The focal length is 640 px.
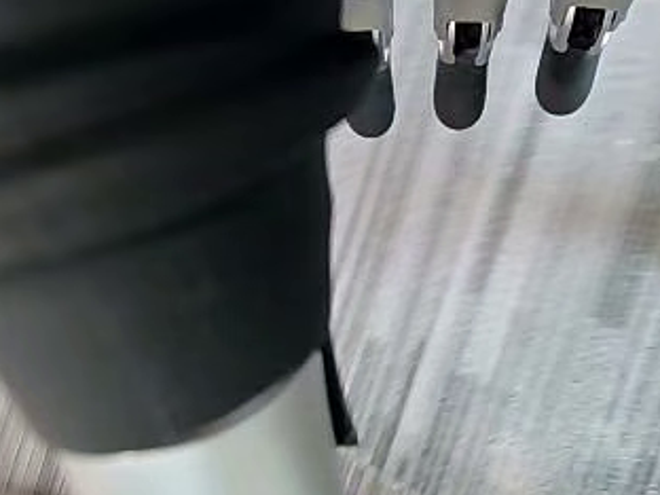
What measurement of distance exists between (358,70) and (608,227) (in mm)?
489

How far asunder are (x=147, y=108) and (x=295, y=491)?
0.048 metres

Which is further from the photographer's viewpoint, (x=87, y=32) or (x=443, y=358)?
(x=443, y=358)

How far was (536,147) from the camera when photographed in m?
0.520

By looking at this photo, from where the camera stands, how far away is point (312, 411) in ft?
0.254

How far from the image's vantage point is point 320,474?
3.21 inches

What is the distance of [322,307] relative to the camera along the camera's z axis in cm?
7.6

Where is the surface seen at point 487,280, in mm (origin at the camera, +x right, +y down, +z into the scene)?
(137, 28, 554)

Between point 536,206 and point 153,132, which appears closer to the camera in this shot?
point 153,132

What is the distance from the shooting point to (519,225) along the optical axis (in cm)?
53.4

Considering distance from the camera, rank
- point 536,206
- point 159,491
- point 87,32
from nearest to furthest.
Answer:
point 87,32
point 159,491
point 536,206

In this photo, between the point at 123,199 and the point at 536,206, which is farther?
the point at 536,206

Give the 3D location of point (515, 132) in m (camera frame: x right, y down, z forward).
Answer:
(0.158, -0.098, 0.527)

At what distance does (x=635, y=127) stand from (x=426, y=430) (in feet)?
1.047

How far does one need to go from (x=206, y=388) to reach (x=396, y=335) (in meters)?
0.542

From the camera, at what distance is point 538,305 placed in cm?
53.4

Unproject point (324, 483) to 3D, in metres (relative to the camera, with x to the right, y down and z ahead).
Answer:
(0.000, 0.028, 0.083)

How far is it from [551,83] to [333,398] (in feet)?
0.371

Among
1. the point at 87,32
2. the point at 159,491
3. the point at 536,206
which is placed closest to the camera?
the point at 87,32

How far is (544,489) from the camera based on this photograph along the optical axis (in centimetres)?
54.4

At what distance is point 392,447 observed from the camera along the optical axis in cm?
61.0

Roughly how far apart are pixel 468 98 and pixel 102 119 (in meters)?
0.153

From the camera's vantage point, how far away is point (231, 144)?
0.056 m
